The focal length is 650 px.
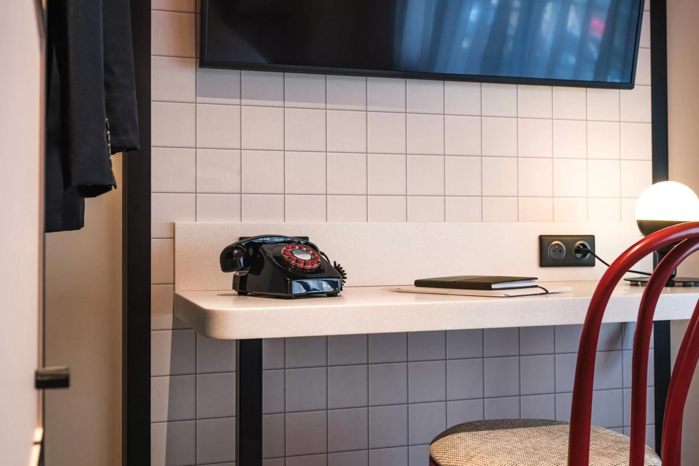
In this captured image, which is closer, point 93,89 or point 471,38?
point 93,89

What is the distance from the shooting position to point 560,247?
1.87 m

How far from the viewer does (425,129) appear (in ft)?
5.96

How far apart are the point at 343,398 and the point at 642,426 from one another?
39.6 inches

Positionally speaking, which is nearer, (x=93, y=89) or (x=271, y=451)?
(x=93, y=89)

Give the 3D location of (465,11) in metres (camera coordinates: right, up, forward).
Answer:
(0.32, 0.61, 1.79)

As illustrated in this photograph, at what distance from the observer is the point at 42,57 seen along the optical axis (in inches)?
32.5

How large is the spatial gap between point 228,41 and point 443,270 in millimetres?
819

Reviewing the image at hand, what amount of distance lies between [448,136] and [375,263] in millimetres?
423

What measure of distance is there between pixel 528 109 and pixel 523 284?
0.71 m

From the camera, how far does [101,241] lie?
1735mm

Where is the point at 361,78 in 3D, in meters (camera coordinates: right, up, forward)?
(0.03, 0.42, 1.78)

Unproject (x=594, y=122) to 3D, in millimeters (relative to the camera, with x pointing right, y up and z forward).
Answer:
(730, 329, 1949)

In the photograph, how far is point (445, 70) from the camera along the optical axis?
1.79 m

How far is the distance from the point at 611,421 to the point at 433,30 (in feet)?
4.14

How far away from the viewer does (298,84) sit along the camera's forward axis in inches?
68.4

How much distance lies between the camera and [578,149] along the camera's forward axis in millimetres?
1939

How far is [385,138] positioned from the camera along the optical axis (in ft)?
5.87

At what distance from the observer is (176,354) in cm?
167

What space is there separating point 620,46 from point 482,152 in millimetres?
526
